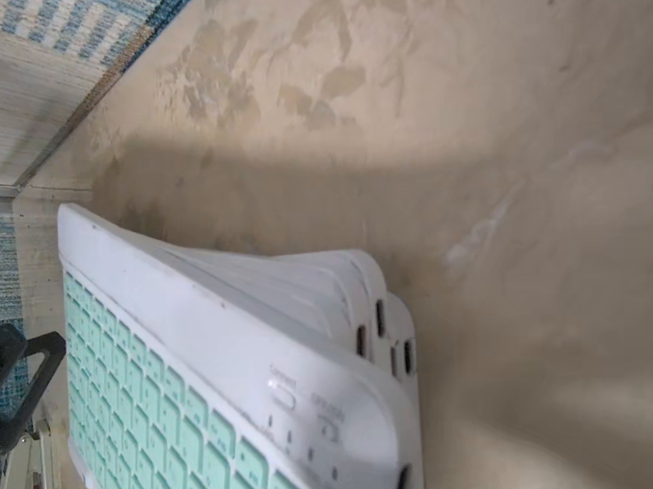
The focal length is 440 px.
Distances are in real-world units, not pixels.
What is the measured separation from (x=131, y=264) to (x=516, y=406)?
0.153 meters

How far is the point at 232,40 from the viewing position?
0.192 metres

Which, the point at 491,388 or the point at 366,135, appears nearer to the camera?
the point at 491,388

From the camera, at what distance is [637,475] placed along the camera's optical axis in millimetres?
83

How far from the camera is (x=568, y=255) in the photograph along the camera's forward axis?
93 millimetres

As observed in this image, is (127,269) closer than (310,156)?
No

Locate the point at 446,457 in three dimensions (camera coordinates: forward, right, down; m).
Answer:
(0.116, 0.034, 0.055)

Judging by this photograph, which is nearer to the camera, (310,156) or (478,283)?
(478,283)

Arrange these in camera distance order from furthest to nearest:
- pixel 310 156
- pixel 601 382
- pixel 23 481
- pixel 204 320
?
pixel 23 481
pixel 310 156
pixel 204 320
pixel 601 382

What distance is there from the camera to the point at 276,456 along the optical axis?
109 millimetres

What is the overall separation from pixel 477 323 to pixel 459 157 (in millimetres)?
40

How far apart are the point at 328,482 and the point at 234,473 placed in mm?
44

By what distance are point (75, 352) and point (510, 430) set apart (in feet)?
0.836

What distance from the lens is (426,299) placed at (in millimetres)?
121

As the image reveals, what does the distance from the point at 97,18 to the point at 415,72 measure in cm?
23.5

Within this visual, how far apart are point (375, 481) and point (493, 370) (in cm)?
4.1

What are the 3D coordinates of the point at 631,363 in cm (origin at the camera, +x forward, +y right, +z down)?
(8.4, 6.2, 2.2)

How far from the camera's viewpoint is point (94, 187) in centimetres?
33.7

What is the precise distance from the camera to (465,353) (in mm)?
112

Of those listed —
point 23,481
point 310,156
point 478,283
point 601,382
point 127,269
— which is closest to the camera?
point 601,382

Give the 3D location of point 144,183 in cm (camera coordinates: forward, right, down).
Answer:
(26.8, -10.7, -3.3)

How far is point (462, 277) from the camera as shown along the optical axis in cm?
11.2

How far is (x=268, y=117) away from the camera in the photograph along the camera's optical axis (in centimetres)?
17.5
